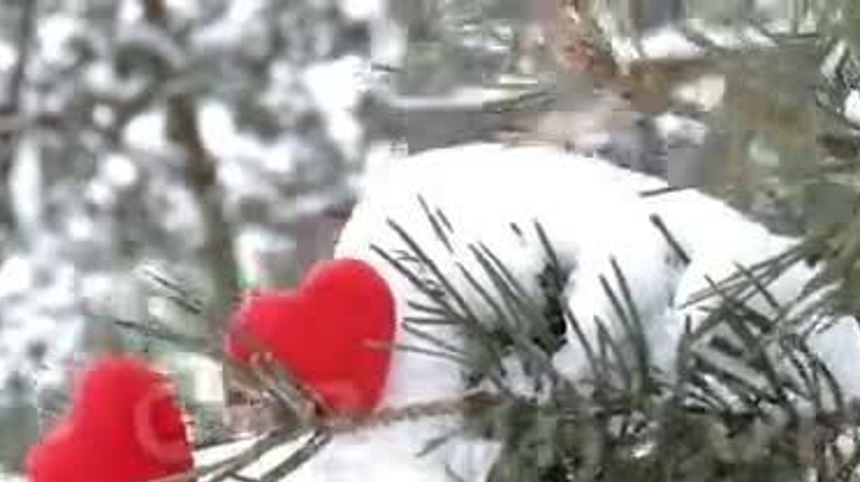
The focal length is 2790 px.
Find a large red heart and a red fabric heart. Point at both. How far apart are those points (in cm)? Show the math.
Large red heart: pixel (325, 334), depth: about 66.1 cm
Red fabric heart: pixel (114, 450), depth: about 65.9 cm
Difference in the image plane: about 5.7 cm
Depth difference = 66.1 - 65.9 = 0.2 cm
Straight-line distance = sqrt(difference in the image plane^2 + depth difference^2) = sqrt(5.7^2 + 0.2^2) = 5.7 cm
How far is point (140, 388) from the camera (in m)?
0.67
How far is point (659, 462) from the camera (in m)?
0.69
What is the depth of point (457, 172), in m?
0.76
